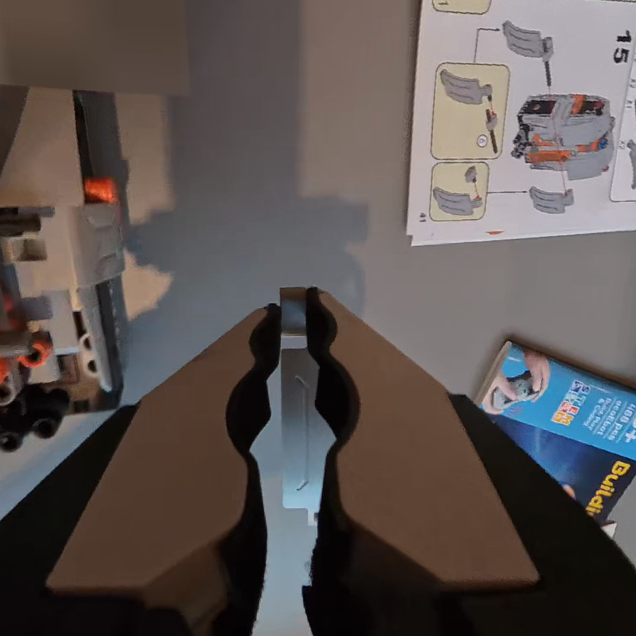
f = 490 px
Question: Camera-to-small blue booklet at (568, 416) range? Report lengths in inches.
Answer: Close to 10.6 inches.

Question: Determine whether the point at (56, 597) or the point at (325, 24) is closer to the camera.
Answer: The point at (56, 597) is closest.

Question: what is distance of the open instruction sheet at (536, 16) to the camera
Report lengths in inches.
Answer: 8.4 inches.

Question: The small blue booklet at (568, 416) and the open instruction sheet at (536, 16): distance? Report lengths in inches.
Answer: Somewhere around 7.5 inches.

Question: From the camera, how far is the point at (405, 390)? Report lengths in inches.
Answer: I'd say 3.9 inches.

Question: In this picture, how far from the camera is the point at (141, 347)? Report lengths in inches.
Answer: Maybe 8.0 inches.

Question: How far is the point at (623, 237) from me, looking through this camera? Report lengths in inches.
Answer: Somewhere near 10.0 inches.

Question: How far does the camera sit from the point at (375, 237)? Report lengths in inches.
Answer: It's roughly 8.7 inches from the lens.

